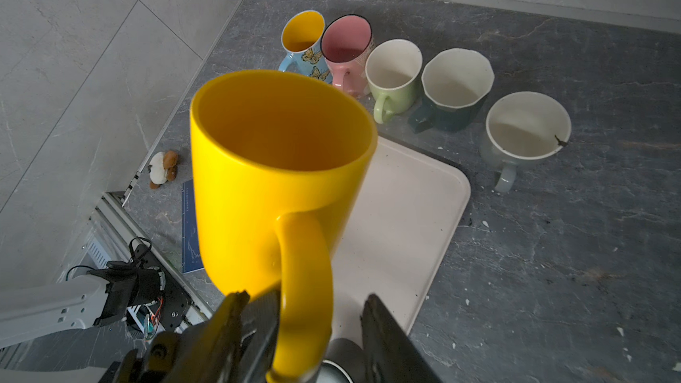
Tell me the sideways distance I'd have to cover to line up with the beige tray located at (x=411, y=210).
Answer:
6.7 in to the right.
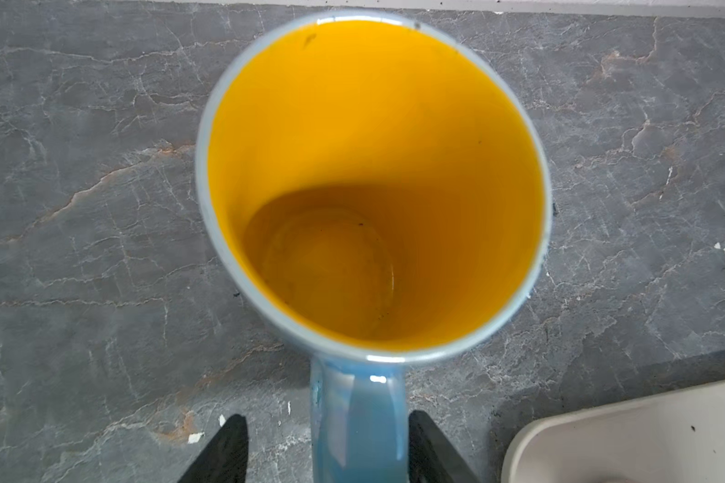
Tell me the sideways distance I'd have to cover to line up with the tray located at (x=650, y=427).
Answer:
7.3 in to the right.
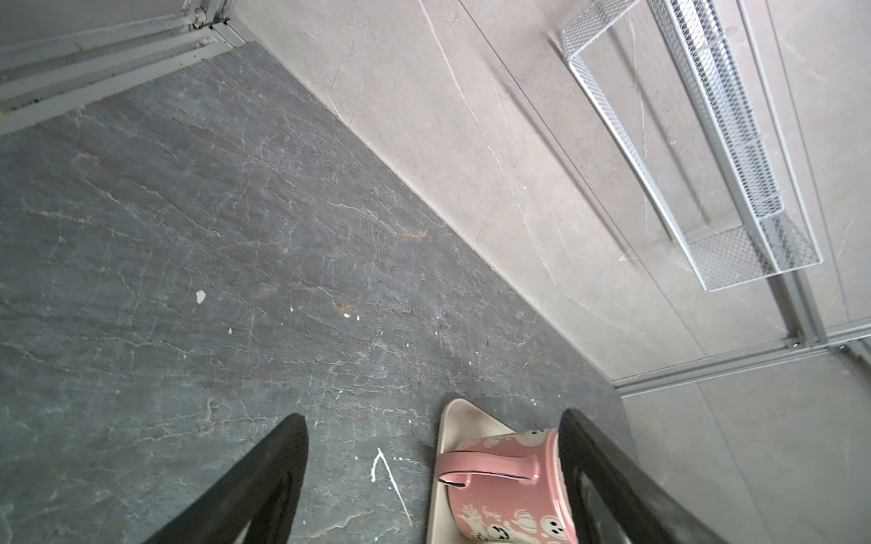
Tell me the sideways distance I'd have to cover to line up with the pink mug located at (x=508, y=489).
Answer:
2.6 in to the right.
